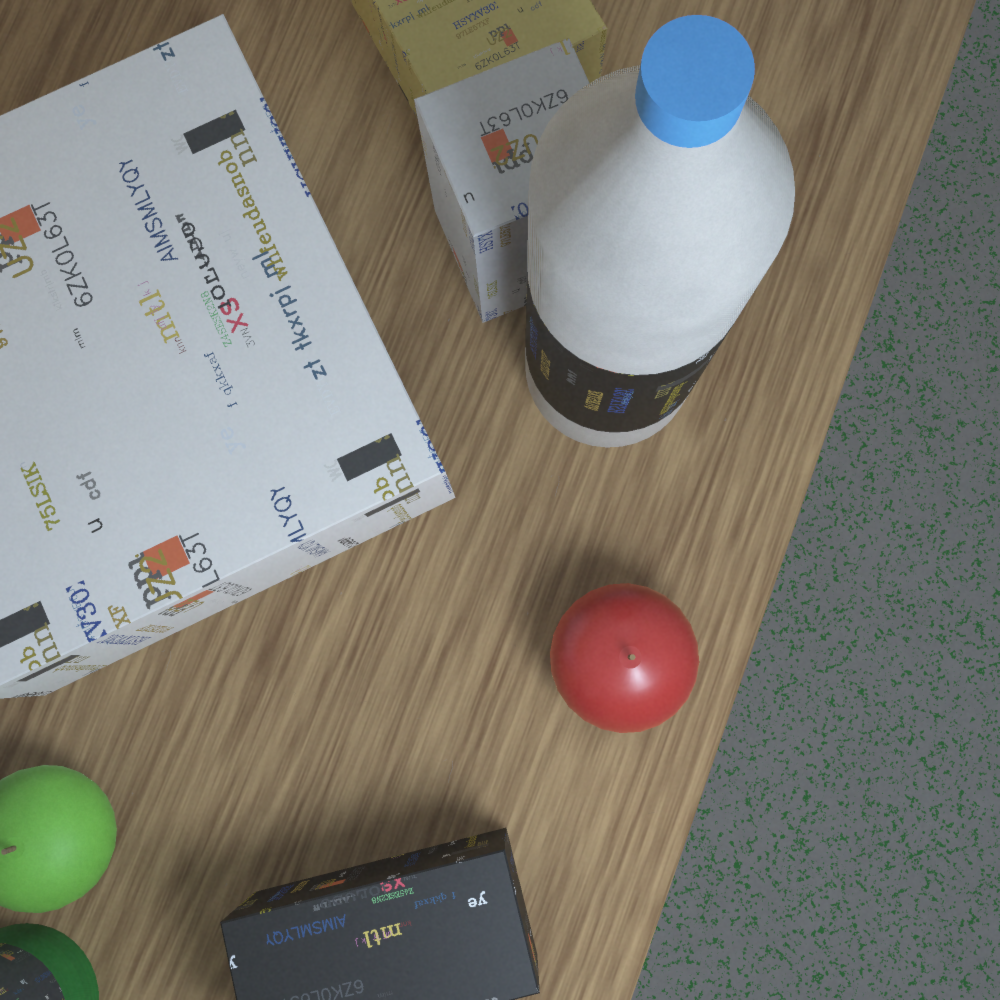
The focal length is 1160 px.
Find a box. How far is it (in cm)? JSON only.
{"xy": [391, 930], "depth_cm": 50.9}
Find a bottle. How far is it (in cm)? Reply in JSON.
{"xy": [649, 231], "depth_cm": 35.1}
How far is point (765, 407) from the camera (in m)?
0.610
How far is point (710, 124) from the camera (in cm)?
30.8
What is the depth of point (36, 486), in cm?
52.4
